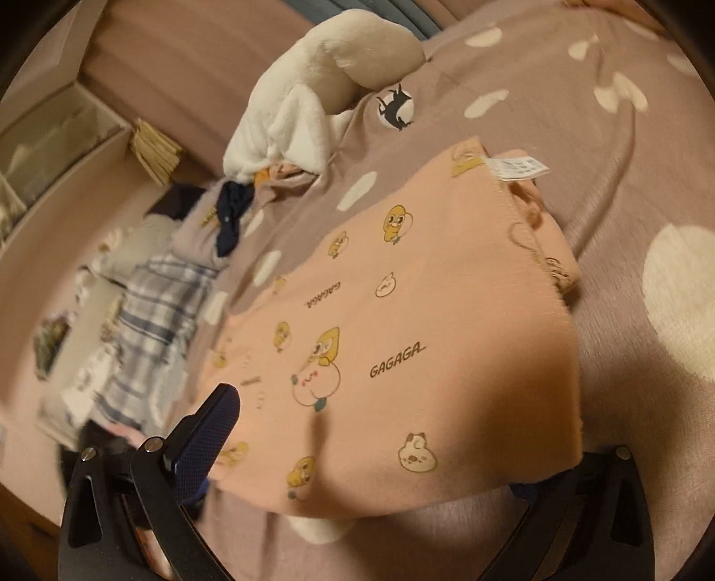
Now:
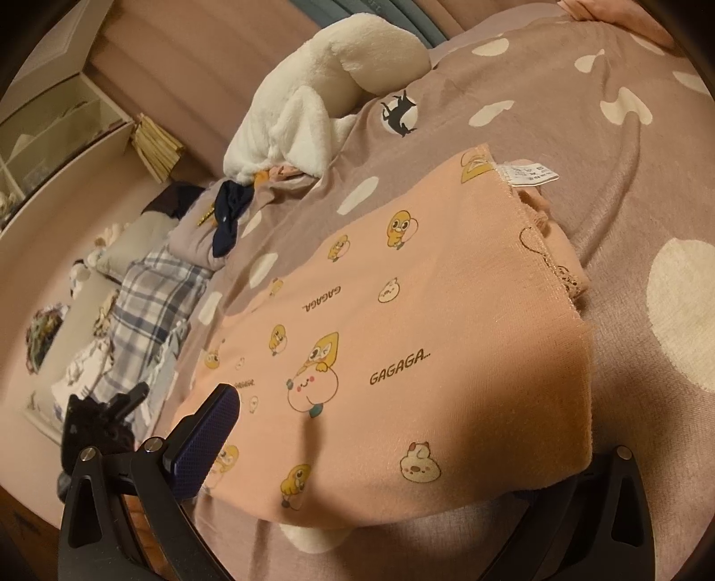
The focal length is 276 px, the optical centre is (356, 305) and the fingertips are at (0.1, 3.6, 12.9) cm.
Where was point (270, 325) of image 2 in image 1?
[274, 322]
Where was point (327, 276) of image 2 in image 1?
[327, 273]
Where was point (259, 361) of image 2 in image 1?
[265, 358]
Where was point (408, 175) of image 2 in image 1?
[407, 168]
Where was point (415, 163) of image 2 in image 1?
[411, 157]
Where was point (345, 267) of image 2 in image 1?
[344, 263]
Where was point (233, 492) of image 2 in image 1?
[241, 486]
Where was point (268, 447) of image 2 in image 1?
[280, 440]
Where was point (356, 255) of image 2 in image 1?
[355, 251]
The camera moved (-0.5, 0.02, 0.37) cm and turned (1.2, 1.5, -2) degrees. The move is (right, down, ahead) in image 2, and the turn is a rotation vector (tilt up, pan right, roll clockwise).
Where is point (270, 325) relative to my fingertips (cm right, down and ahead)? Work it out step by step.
Same point in image 1: (274, 322)
Lens distortion: small
Without the rotation = (274, 322) rotated by (-1.2, -1.5, 2) degrees = (265, 325)
Parallax in x = 265 - 270 = -5 px, too small to triangulate
Estimated depth ≈ 20.2 cm
Right of the camera ≈ -6.5 cm
Down from the camera ≈ 1.5 cm
Offset = (right, down, depth) - fingertips = (-6.5, 1.5, 20.2) - (0.1, 3.6, 12.9) = (-6.6, -2.1, 7.3) cm
Is that point where the fingertips would close? no
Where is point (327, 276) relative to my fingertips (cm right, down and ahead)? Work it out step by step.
Same point in image 1: (327, 273)
Lens distortion: small
Without the rotation = (327, 273) rotated by (-1.2, -1.5, 2) degrees = (321, 278)
Parallax in x = 321 - 327 = -6 px, too small to triangulate
Estimated depth ≈ 17.9 cm
Right of the camera = (x - centre x) × depth / focal length = (327 - 356) × 17.9 / 276 = -1.9 cm
Down from the camera = (y - centre y) × depth / focal length = (276 - 305) × 17.9 / 276 = -1.9 cm
Offset = (right, down, depth) - fingertips = (-1.9, -1.9, 17.9) - (0.1, 3.6, 12.9) = (-2.0, -5.5, 5.0) cm
Is that point where the fingertips would close? no
